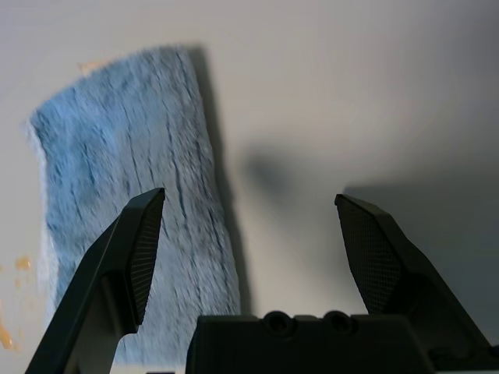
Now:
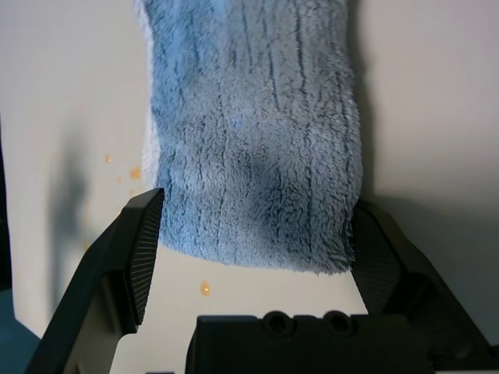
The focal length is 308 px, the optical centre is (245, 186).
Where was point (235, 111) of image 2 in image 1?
hidden
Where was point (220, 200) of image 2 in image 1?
hidden
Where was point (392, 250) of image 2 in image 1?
on the gripper
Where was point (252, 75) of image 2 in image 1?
hidden
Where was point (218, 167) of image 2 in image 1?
hidden
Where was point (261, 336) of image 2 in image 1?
on the gripper
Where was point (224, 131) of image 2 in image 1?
hidden
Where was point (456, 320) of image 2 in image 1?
on the gripper
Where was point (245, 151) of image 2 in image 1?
hidden
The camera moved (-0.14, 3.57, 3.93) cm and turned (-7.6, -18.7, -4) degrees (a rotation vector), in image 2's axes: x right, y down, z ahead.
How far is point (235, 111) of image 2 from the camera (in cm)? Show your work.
In image 1: hidden, so can't triangulate
Depth by eye ≈ 14.3 cm
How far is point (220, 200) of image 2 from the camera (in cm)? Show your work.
In image 1: hidden, so can't triangulate
Depth by eye ≈ 13.6 cm
